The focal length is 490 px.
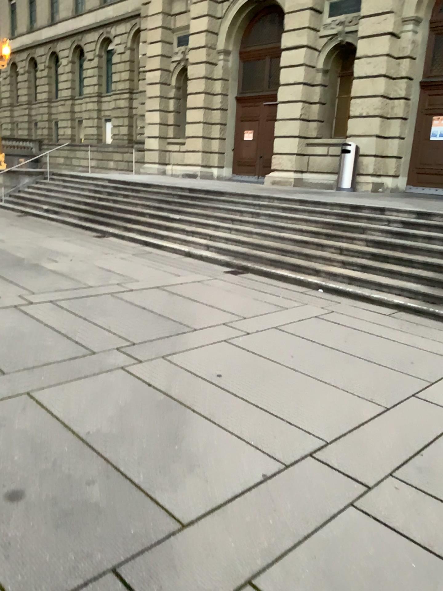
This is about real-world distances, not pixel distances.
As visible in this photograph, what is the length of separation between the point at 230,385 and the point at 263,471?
111 cm

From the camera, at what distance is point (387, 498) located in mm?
2514

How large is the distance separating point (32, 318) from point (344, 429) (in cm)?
324

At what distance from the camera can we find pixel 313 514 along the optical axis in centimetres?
236

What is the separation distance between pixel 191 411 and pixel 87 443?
748 mm

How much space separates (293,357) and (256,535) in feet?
7.68

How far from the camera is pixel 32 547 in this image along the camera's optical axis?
2033 millimetres

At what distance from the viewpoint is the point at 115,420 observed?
3.10m

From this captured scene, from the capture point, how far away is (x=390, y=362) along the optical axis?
4438 mm

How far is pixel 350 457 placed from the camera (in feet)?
9.42

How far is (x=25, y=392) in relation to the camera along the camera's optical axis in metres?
3.40

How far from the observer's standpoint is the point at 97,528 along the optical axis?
2.17 metres

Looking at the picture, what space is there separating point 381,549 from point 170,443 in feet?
4.14

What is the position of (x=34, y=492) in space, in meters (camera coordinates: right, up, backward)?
(-0.90, -0.99, -2.38)

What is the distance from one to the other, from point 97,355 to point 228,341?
128 centimetres

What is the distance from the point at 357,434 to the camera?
3.14m

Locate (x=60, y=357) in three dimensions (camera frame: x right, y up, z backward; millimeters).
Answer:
(-1325, -567, -4039)

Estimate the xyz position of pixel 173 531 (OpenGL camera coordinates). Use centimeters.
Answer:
(-21, -108, -219)
